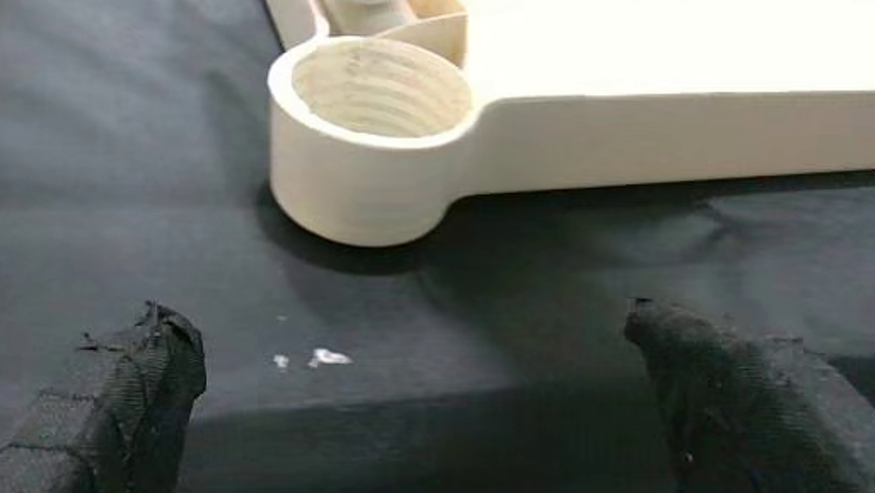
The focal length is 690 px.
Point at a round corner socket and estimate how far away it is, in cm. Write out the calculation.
Location: (372, 113)
Opposite edges: (272, 142), (464, 142)
Size in pixels = 464 − 272 = 192 px
True size ≈ 5.3 cm
Distance = focal length × true size / size in pixels = 690 × 5.3 / 192 = 19.0 cm
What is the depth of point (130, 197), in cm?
20.5
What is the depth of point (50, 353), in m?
0.16
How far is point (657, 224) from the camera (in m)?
0.23
